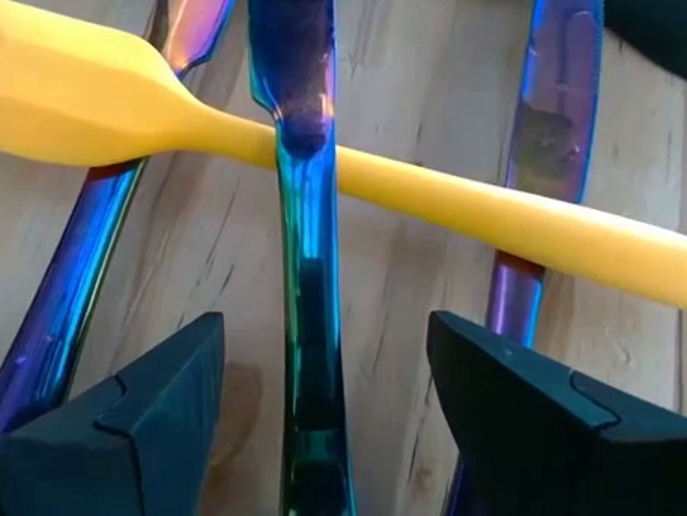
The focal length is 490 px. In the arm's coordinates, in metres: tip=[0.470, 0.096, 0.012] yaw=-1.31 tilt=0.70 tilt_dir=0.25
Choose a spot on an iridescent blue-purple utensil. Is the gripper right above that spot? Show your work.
Iridescent blue-purple utensil: at (305, 261)
Going straight down, the gripper lands at: (334, 328)
Gap right in the picture ≈ -0.006 m
Gap up in the picture ≈ 0.011 m
Picture right, in the arm's axes = (cos(yaw), sin(yaw)) = (cos(-1.31), sin(-1.31)) = (0.258, -0.966)
Picture up, in the arm's axes = (-sin(yaw), cos(yaw)) = (0.966, 0.258)
Move = gap right · picture right + gap up · picture up = -0.006 · (0.258, -0.966) + 0.011 · (0.966, 0.258) = (0.009, 0.009) m
Goal = tip + move = (0.470, 0.096) + (0.009, 0.009) = (0.479, 0.105) m
Length of the move = √(0.009² + 0.009²) = 0.013 m
Lined up (within 0.02 m)? 0.013 < 0.02, so yes
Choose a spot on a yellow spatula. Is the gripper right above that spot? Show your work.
Yellow spatula: at (173, 103)
Going straight down, the gripper lands at: (334, 328)
Gap right in the picture ≈ -0.037 m
Gap up in the picture ≈ 0.049 m
Picture right, in the arm's axes = (cos(yaw), sin(yaw)) = (cos(-1.31), sin(-1.31)) = (0.258, -0.966)
Picture up, in the arm's axes = (-sin(yaw), cos(yaw)) = (0.966, 0.258)
Move = gap right · picture right + gap up · picture up = -0.037 · (0.258, -0.966) + 0.049 · (0.966, 0.258) = (0.038, 0.048) m
Goal = tip + move = (0.470, 0.096) + (0.038, 0.048) = (0.508, 0.144) m
Length of the move = √(0.038² + 0.048²) = 0.061 m
Lined up (within 0.02 m)? 0.061 ≥ 0.02, so no
